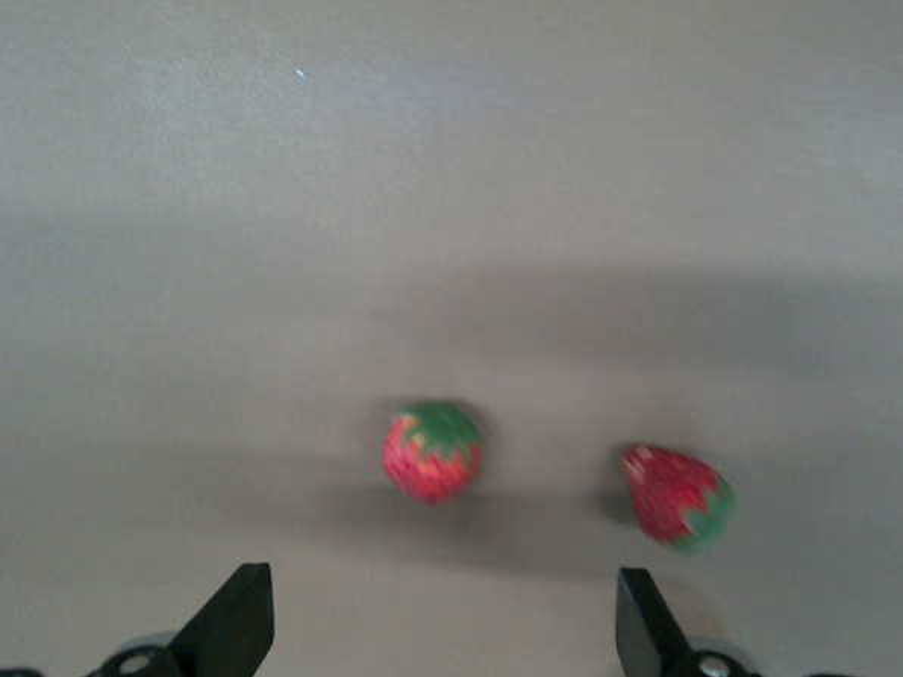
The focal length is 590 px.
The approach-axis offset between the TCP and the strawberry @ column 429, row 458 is 2.1 centimeters.
